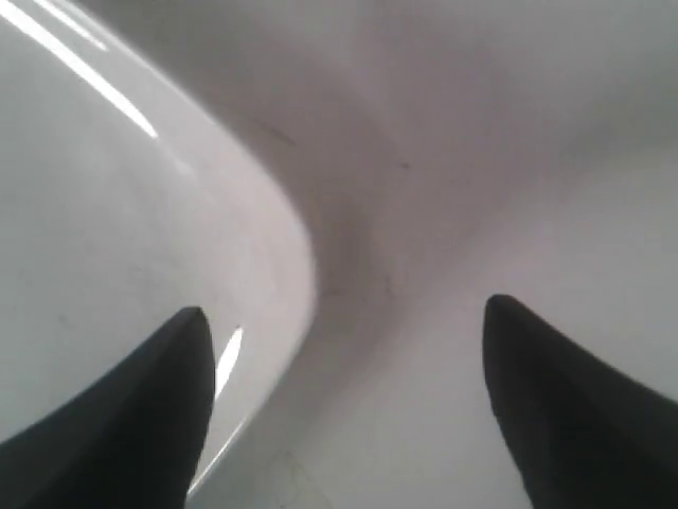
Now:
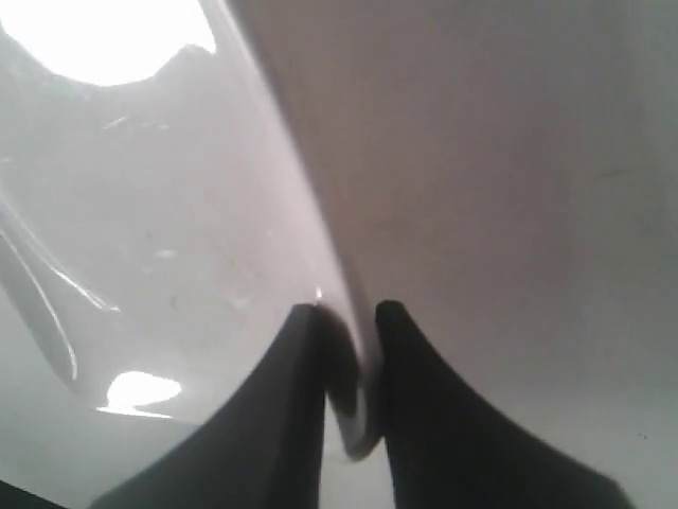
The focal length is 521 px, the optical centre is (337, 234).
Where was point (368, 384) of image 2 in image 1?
on the gripper
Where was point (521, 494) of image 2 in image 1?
on the gripper
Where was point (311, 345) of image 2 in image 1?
on the gripper
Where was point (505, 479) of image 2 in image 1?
on the gripper
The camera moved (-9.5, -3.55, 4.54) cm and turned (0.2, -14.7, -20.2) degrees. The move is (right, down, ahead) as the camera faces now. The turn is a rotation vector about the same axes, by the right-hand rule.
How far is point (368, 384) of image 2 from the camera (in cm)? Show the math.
Match in image 1: it moves with the camera, so can't triangulate
Estimated depth ≈ 9.4 cm
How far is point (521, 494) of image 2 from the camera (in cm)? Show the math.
Match in image 1: it moves with the camera, so can't triangulate
Estimated depth ≈ 5.5 cm
